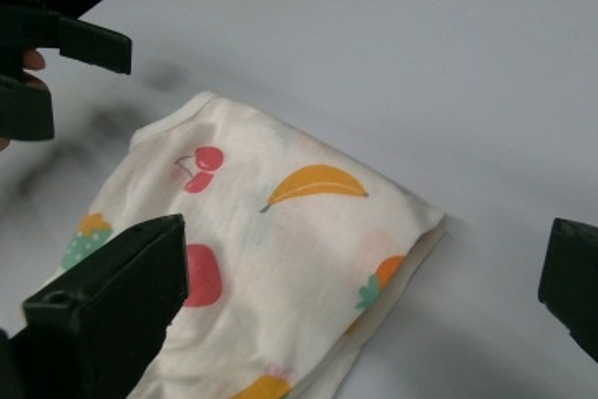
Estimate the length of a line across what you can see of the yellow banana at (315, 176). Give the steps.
Physical size: about 1.3 cm
Edge pixels: (315, 164), (317, 193)
Apparent size = sqrt((317 - 315)^2 + (193 - 164)^2) = 29 px
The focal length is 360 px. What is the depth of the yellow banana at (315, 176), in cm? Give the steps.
Distance = focal length * physical size / apparent size = 360 * 1.3 / 29 = 16.1 cm
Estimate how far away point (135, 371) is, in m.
0.07
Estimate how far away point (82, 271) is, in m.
0.06
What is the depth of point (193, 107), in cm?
19.5
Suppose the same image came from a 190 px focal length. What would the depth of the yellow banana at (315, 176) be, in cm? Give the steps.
Distance = focal length * physical size / apparent size = 190 * 1.3 / 29 = 8.5 cm
